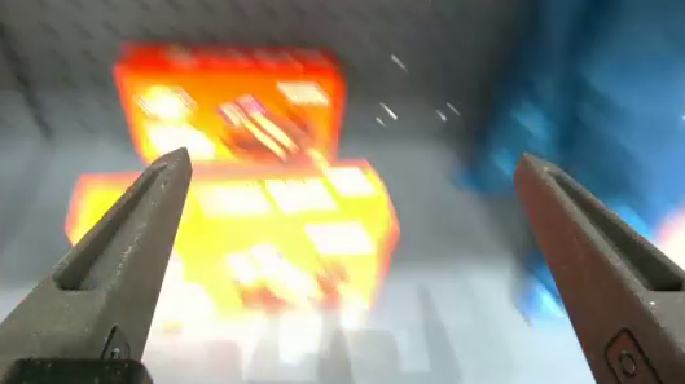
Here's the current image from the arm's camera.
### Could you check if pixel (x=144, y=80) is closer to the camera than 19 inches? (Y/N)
Y

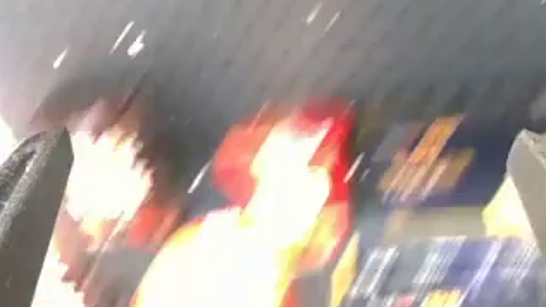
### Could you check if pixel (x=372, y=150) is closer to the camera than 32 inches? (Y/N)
Y

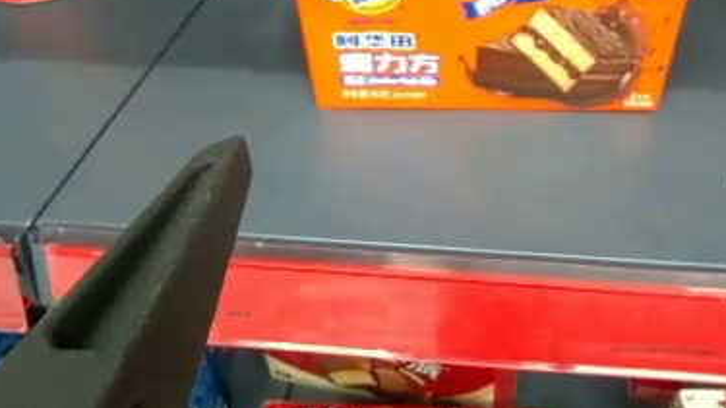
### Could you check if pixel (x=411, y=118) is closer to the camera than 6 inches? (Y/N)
N

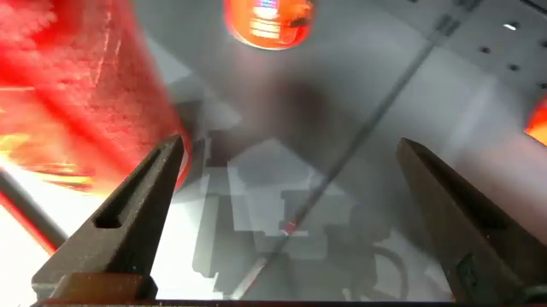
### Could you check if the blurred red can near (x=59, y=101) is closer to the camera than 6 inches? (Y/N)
Y

